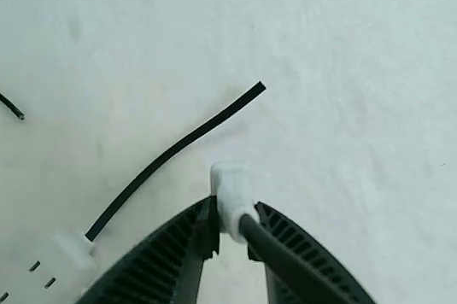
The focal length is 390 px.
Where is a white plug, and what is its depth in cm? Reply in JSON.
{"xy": [229, 184], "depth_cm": 13.7}
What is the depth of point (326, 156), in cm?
21.3
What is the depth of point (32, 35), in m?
0.244
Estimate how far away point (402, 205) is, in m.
0.204
